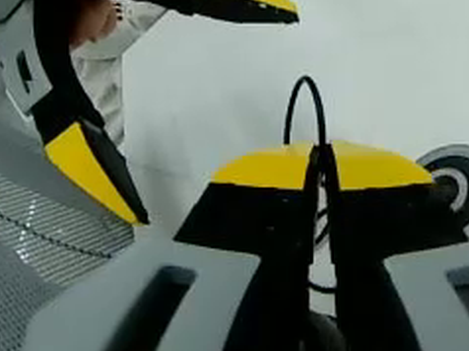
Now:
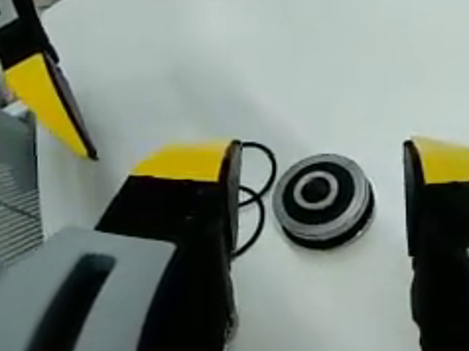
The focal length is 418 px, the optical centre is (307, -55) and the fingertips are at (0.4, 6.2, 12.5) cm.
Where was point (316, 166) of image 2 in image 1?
[436, 164]
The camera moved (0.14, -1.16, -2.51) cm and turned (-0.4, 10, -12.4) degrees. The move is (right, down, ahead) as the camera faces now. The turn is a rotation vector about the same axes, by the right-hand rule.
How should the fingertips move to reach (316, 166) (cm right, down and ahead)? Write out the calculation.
Match in image 1: (436, 164)
Lens distortion: too large to triangulate
Estimated depth ≈ 16.2 cm
Right of the camera ≈ 0.4 cm
Down from the camera ≈ 9.5 cm
From the fingertips = (right, down, depth) - fingertips = (0.4, 9.5, 16.2) - (0.4, 6.2, 12.5) = (0.0, 3.3, 3.7) cm
If I closed now, would that point be between the fingertips? no
